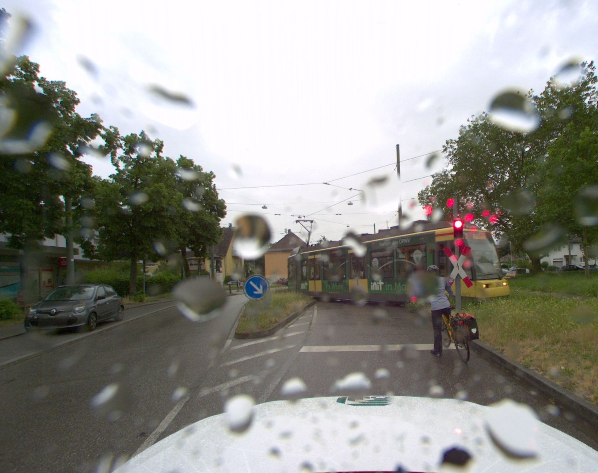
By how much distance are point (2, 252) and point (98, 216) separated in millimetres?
5004

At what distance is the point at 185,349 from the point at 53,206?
13953mm

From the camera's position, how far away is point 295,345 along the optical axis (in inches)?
343

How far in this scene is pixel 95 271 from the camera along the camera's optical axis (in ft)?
102

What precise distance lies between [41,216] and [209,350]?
1369 centimetres

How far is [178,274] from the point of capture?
40763 millimetres

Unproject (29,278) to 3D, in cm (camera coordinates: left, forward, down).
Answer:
(1675, 2452, 284)

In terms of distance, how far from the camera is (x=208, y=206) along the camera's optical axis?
32037 mm

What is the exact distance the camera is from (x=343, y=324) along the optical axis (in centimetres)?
910

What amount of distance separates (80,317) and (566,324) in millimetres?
13654

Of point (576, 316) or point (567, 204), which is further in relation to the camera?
point (567, 204)

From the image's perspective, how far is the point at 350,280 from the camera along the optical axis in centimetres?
1609

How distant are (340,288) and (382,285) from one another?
11.1 ft

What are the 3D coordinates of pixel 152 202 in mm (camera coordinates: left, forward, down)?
(9316, 24457, -2063)

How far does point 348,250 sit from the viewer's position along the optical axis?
647 inches

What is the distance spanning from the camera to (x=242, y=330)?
8.72m

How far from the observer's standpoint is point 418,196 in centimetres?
975

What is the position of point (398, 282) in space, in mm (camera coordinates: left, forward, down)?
(-4188, 12984, 1863)

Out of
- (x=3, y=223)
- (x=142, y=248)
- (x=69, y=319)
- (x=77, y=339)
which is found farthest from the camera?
(x=142, y=248)

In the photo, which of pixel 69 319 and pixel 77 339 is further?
pixel 69 319

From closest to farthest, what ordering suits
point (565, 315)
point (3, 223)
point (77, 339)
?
1. point (565, 315)
2. point (77, 339)
3. point (3, 223)

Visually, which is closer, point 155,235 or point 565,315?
point 565,315

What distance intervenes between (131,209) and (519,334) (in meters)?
23.0
